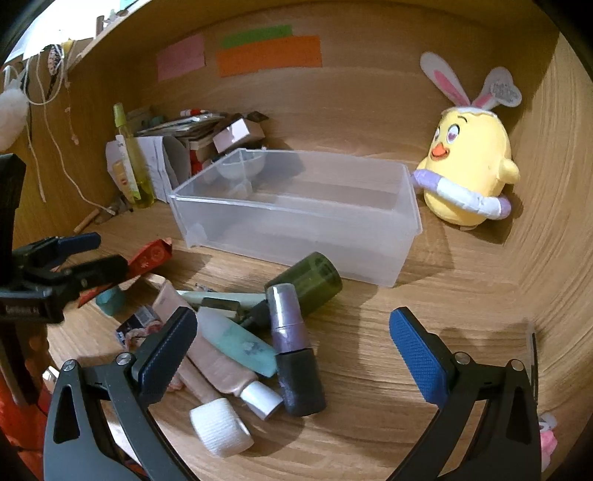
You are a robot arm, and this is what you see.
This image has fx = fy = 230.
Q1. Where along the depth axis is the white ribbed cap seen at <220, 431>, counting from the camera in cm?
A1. 9.2

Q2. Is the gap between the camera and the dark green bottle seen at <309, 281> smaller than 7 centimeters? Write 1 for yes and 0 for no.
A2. 0

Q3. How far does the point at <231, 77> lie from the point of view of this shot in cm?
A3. 34.9

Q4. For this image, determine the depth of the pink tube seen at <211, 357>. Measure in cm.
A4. 14.4

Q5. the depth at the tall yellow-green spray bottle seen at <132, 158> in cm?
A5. 32.3

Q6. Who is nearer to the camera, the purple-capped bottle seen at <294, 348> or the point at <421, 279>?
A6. purple-capped bottle seen at <294, 348>

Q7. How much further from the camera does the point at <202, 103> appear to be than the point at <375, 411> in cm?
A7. 27.6

